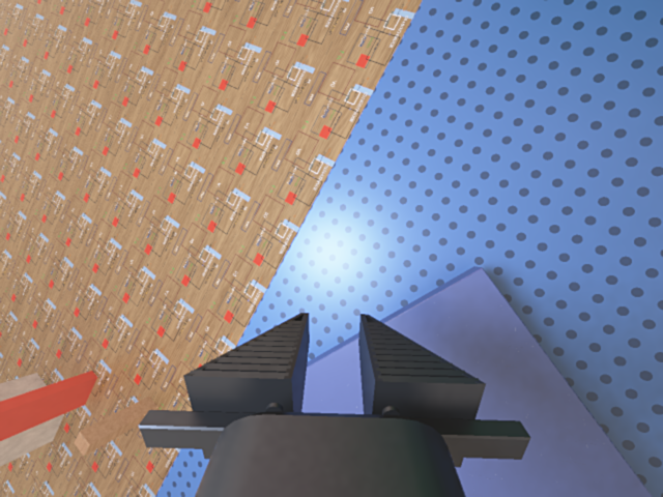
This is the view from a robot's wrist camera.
Depth of the point at x=160, y=165 from the viewer?
a) 1.6 m
b) 0.9 m
c) 0.5 m

a)

Looking at this photo, is the point at x=152, y=52 or the box seen at x=511, y=392 farther from where the picture was taken?
a) the point at x=152, y=52
b) the box seen at x=511, y=392

a)

Distance of the point at x=168, y=231 from the lens?
a) 1.6 m
b) 0.4 m
c) 0.8 m

a)

I need to know if the point at x=51, y=240 is closer than 5 m to the camera.
a) No
b) Yes

b)

